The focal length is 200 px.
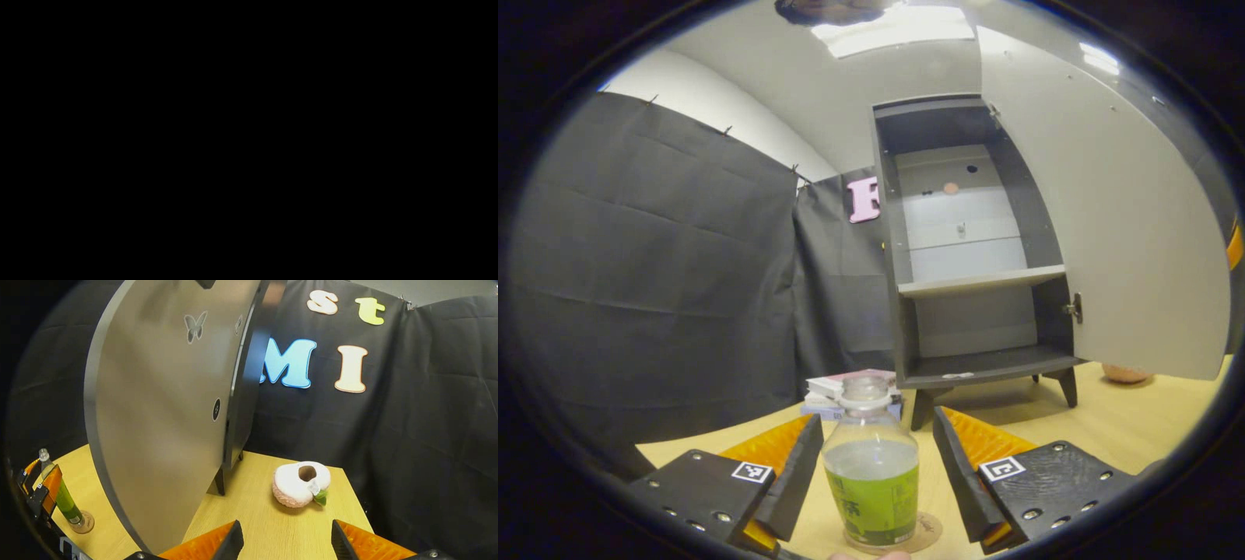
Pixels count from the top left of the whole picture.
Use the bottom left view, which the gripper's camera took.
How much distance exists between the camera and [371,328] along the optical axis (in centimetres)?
79.1

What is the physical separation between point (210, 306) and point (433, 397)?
889 mm

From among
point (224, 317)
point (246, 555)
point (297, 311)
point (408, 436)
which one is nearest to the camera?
point (224, 317)

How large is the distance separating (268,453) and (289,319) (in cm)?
80.6

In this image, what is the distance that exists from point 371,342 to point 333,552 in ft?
3.56

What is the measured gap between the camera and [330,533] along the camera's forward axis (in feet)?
1.19

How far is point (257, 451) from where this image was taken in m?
0.90

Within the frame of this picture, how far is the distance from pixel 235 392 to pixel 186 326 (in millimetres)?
267

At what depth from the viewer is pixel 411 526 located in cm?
43.6

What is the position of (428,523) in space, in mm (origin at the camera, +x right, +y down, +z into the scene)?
(671, 449, 366)

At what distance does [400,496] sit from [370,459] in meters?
0.28

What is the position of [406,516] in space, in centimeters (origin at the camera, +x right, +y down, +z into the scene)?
(64.3, 45.7, 48.7)

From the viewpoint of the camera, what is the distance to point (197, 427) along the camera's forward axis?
252 mm

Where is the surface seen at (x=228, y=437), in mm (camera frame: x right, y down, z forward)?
(-48, 44, 436)

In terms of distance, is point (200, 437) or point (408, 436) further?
point (408, 436)

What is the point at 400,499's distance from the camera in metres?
0.55

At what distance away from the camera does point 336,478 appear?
0.65 m

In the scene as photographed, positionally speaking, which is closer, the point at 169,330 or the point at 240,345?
the point at 169,330

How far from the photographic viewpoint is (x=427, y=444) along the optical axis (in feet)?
1.68

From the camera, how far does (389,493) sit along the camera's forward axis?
0.62m

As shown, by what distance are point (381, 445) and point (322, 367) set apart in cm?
52.8

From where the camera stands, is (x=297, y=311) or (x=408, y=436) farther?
(x=297, y=311)

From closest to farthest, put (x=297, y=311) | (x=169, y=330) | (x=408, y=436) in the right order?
1. (x=169, y=330)
2. (x=408, y=436)
3. (x=297, y=311)
